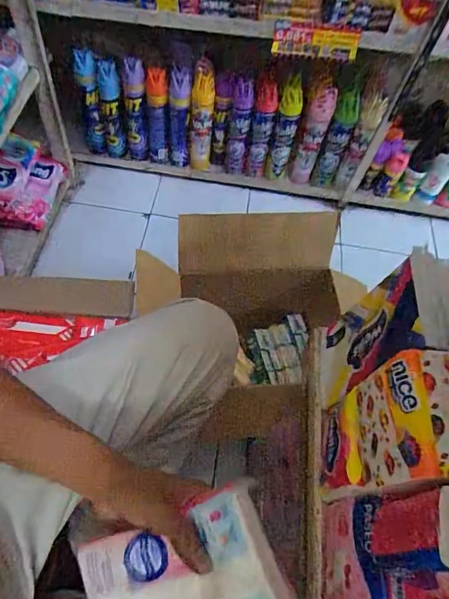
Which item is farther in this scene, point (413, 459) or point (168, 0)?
point (168, 0)

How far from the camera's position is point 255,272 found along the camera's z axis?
0.921 m

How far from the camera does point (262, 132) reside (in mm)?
1343

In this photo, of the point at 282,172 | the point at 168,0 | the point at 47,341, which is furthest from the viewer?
the point at 282,172

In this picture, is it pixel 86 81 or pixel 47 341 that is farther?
pixel 86 81

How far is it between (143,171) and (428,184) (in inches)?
38.63

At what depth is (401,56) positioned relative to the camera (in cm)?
115.8

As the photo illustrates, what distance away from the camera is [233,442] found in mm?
718

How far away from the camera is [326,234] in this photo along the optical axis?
0.853 metres

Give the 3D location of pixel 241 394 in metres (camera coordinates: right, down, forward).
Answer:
(0.028, 0.173, 0.738)

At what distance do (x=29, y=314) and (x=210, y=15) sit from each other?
2.883 ft

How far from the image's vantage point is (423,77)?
4.169 feet

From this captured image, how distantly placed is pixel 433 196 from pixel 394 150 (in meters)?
0.239

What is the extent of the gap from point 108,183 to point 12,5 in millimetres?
537

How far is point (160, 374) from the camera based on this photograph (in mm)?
479

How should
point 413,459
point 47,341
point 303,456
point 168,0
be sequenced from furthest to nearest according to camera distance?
point 168,0 > point 47,341 > point 303,456 > point 413,459

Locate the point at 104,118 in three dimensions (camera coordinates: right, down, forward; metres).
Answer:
(-0.397, -0.587, 1.364)

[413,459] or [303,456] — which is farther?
[303,456]

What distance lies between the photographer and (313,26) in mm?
1143

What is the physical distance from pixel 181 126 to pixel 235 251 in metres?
0.679

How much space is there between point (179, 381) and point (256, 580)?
0.228m

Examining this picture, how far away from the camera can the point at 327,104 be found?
1299 mm

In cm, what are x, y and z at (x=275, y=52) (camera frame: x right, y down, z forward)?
(13.6, -68.1, 119.6)
